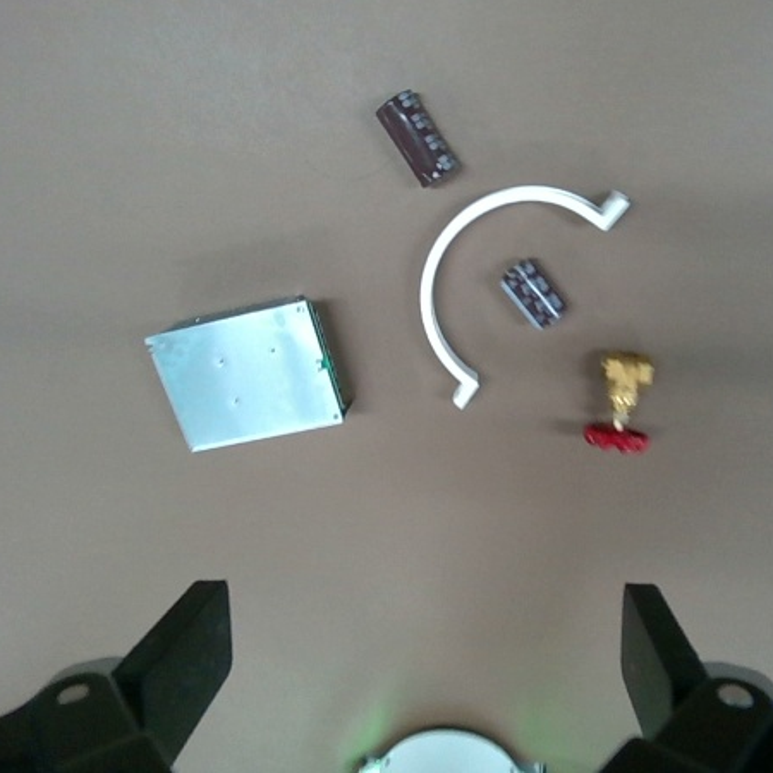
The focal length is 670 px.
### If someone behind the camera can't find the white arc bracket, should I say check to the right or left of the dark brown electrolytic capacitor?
right

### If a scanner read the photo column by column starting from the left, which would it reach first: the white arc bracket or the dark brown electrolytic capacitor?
the dark brown electrolytic capacitor

